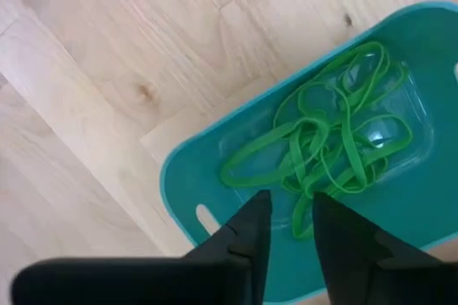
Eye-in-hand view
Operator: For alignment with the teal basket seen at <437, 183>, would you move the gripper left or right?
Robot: Relative to the gripper, the teal basket seen at <437, 183> is on the right.
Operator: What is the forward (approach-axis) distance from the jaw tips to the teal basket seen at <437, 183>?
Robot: Moving straight along its axis, the tool tip reaches the level of the teal basket seen at <437, 183> after 44 millimeters.
